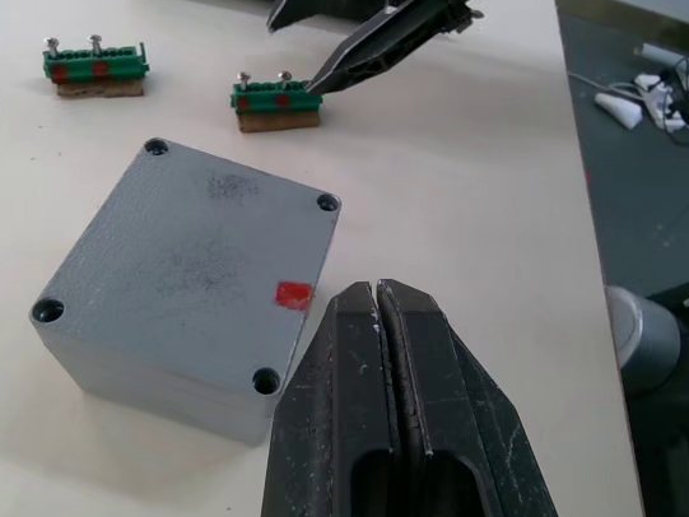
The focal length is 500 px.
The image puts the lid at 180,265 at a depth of 14 cm.
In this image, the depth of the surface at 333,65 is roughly 24 cm.
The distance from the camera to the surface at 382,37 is 24 cm.
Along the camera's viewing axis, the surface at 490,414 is 7 cm out.
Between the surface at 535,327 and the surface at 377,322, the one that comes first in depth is the surface at 377,322.
